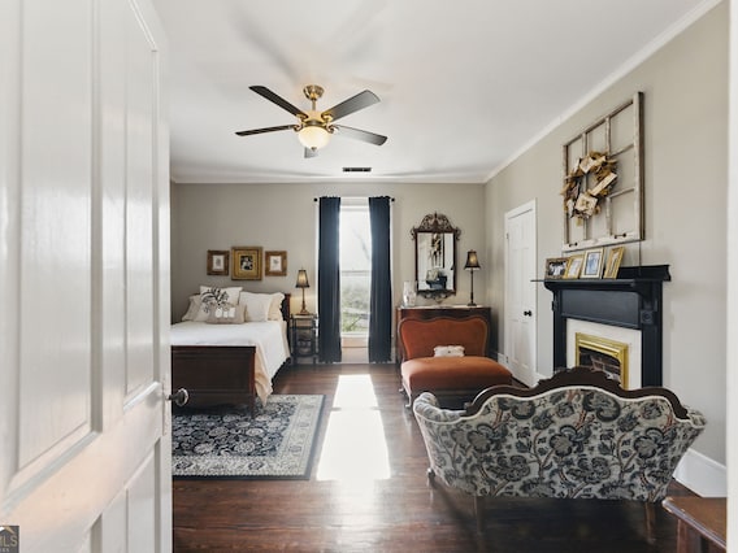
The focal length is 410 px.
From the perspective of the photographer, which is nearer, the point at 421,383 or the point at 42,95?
the point at 42,95

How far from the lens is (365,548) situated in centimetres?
189

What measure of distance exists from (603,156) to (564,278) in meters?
1.01

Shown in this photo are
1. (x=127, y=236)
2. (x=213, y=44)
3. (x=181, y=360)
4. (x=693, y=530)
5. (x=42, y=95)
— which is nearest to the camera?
(x=42, y=95)

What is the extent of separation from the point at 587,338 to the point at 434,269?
2802 millimetres

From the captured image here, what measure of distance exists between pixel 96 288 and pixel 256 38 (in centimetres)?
227

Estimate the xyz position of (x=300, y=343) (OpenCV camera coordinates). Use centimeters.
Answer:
(-97, 95, 575)

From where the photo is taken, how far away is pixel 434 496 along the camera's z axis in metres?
2.33

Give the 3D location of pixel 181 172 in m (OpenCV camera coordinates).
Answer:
(-2.56, -1.42, 5.45)

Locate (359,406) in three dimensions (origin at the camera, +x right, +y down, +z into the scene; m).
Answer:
(-0.10, 1.26, 3.94)

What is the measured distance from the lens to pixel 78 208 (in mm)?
699

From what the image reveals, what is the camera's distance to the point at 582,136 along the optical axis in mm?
3489

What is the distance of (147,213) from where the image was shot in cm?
104

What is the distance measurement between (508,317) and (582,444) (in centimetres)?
352

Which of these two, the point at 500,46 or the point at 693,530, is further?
the point at 500,46

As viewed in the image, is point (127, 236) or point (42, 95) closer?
point (42, 95)

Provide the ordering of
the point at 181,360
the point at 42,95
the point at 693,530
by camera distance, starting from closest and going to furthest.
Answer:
1. the point at 42,95
2. the point at 693,530
3. the point at 181,360

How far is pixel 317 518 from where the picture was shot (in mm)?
2115

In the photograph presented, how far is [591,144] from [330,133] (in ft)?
6.95

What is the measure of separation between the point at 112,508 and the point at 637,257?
10.4 ft

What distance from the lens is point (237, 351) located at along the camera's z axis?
11.7ft

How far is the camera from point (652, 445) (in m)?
1.84

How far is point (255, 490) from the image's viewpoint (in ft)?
7.84
